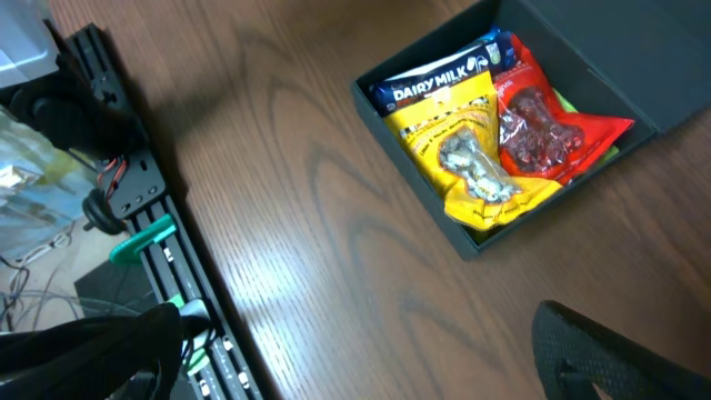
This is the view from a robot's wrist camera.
Relative to the gripper in the camera image, which side does the yellow packet seen at (446, 127) leave unoccupied, left or right?
Answer:
left
If the camera had to dodge the red snack bag seen at (553, 140), which way should it dodge, right or left?
Answer:
left
